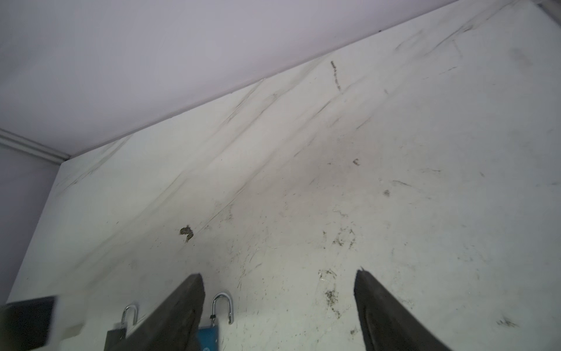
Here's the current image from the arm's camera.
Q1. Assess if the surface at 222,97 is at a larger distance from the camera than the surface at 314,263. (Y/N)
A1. Y

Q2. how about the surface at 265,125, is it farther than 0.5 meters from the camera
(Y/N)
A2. N

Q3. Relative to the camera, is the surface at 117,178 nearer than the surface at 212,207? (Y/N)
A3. N

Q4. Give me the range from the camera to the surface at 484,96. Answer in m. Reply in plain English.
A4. Roughly 0.256 meters from the viewpoint.

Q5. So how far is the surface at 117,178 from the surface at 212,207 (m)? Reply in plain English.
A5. Straight line: 0.307 meters.

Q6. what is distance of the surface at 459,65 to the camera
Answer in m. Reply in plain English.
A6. Roughly 0.282 meters from the viewpoint.

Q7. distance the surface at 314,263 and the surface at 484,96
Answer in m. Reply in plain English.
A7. It's about 0.300 meters.

